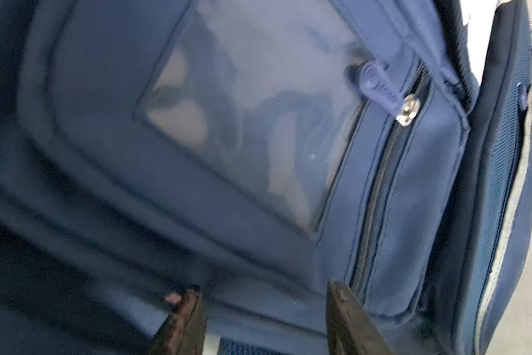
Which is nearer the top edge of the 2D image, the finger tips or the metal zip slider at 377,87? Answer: the metal zip slider at 377,87
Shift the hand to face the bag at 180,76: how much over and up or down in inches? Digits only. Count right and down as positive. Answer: (-1.0, -2.5)
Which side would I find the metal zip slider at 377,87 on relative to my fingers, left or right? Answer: right
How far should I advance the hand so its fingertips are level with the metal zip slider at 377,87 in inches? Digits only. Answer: 2.6
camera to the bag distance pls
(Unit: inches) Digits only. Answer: 3.5
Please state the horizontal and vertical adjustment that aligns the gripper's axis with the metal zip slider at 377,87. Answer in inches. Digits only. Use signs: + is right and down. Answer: (2.1, -1.9)
